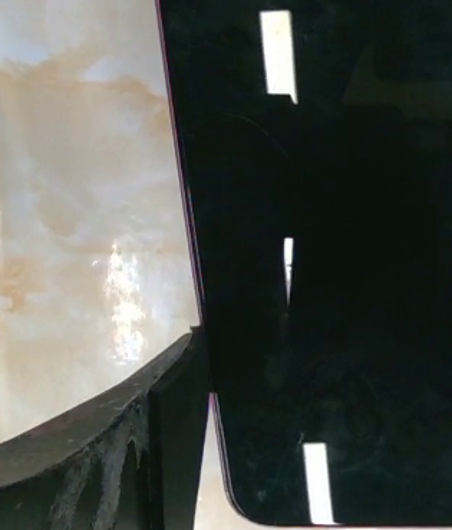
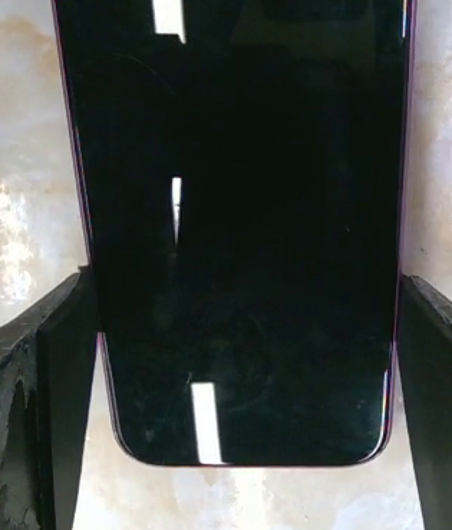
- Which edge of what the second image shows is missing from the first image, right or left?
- right
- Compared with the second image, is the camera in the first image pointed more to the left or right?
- left
